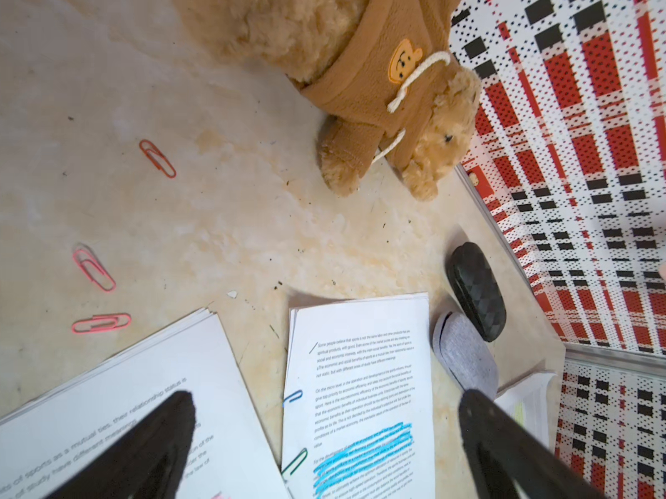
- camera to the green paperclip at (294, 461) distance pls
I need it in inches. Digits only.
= 9.5
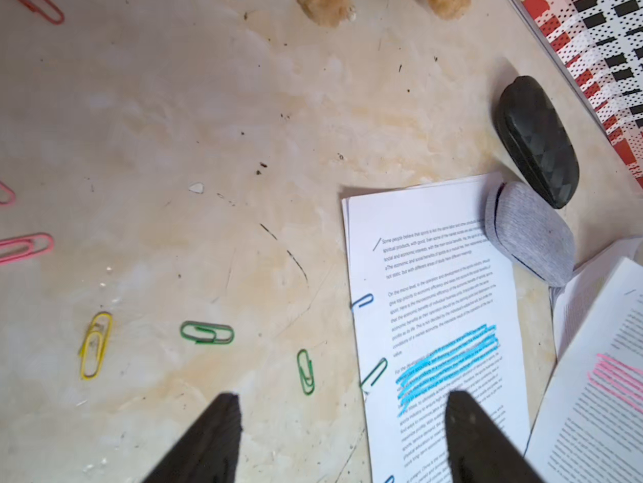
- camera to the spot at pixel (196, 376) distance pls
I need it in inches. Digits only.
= 7.7
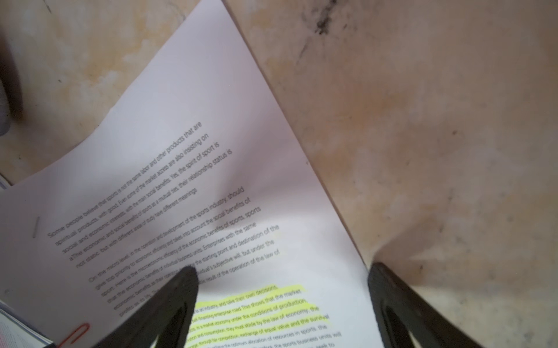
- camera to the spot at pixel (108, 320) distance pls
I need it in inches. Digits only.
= 5.8
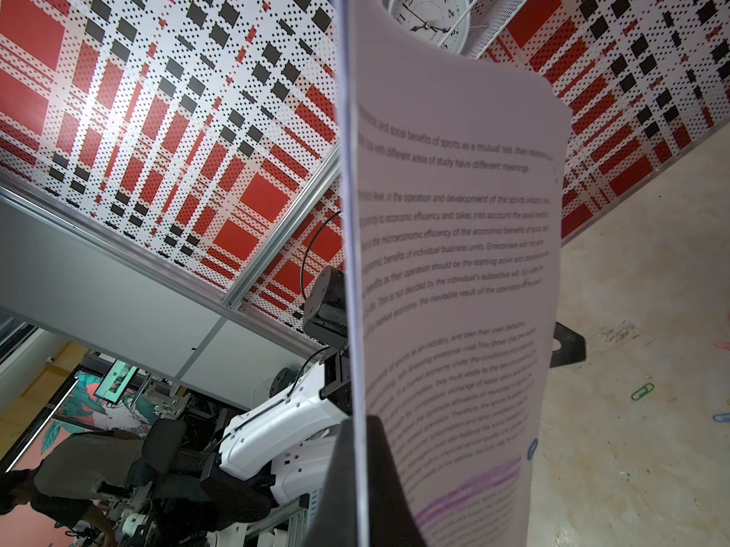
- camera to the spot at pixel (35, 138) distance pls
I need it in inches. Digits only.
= 19.9
